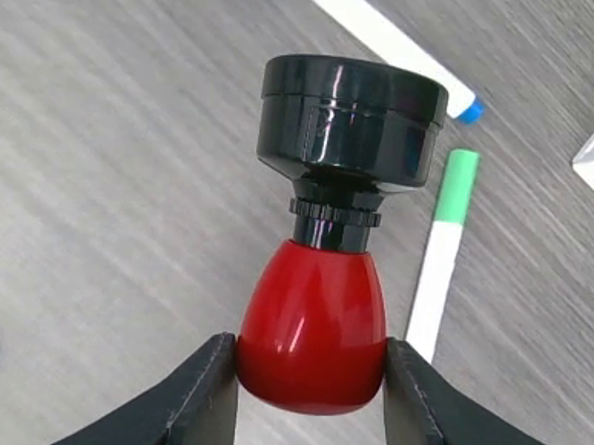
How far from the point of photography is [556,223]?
0.845ft

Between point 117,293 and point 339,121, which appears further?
point 117,293

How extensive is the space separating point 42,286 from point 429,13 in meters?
0.189

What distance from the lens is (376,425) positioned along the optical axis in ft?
0.820

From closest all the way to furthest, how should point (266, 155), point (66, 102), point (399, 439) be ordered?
point (399, 439) → point (266, 155) → point (66, 102)

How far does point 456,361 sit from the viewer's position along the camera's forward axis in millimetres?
253

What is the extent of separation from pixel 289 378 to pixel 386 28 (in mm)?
163

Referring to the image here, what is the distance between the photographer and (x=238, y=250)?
244 mm

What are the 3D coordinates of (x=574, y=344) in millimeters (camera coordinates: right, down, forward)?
(124, 54, 259)

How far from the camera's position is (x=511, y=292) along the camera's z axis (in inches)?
10.06

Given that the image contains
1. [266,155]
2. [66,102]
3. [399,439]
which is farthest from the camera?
[66,102]

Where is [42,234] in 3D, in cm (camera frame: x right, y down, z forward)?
(-9.8, 0.5, 23.6)

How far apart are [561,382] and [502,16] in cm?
16.1

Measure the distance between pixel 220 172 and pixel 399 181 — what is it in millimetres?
129

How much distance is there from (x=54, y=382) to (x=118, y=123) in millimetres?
105

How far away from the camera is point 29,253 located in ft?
0.774

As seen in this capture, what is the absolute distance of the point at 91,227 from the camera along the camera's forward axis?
23.8 centimetres

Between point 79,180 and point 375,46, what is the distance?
0.127m

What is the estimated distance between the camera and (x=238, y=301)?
0.801 ft

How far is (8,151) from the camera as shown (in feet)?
0.772

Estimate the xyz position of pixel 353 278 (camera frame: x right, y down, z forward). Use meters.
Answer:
(0.013, 0.013, 0.133)

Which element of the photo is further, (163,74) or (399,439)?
(163,74)
